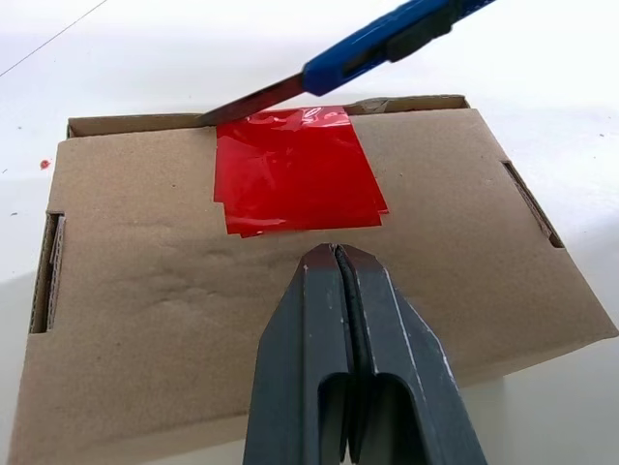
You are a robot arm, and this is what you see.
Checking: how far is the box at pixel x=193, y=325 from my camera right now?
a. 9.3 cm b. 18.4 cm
a

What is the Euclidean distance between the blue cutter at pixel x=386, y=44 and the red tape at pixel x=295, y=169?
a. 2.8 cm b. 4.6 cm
b

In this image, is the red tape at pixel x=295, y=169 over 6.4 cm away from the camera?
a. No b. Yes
b

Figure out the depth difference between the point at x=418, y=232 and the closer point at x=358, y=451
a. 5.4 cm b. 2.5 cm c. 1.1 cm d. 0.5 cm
a

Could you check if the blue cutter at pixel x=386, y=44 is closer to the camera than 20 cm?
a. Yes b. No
a

